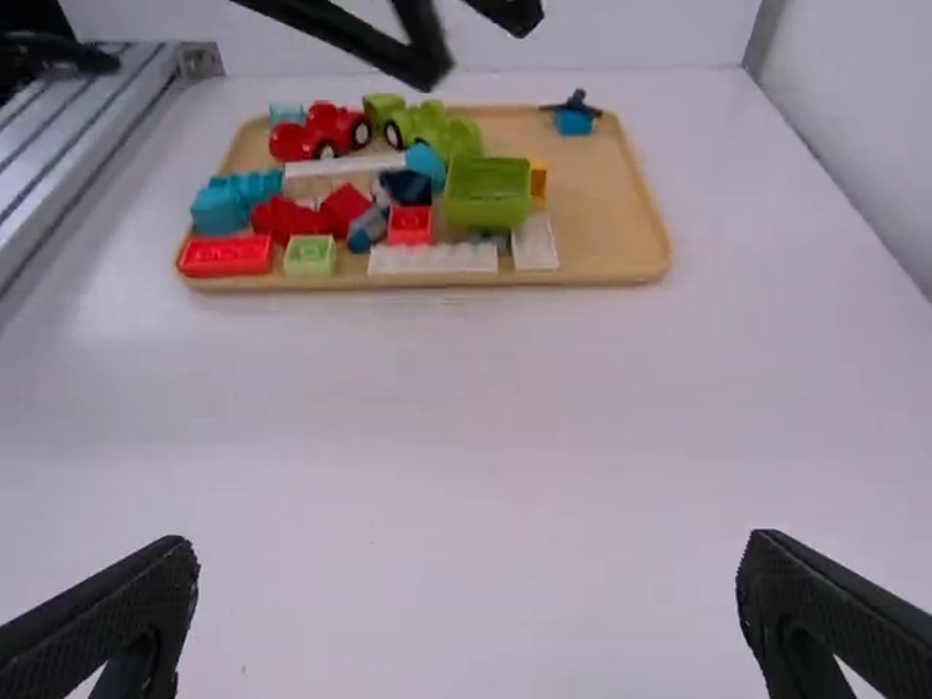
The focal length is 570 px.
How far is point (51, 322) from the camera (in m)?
0.41
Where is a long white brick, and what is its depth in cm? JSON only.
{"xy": [434, 258], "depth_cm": 42.5}
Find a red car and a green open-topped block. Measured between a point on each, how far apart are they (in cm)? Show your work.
Red car: at (315, 136), depth ≈ 51.8 cm
Green open-topped block: at (490, 187), depth ≈ 46.0 cm
Difference in the image plane ≈ 17.0 cm
Depth difference = 51.8 − 46.0 = 5.8 cm
Total distance = √(difference in the image plane² + depth difference²) = √(17.0² + 5.8²) = 18.0 cm
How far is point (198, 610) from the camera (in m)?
0.27
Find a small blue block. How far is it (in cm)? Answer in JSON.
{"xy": [575, 123], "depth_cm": 56.7}
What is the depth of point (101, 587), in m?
0.07
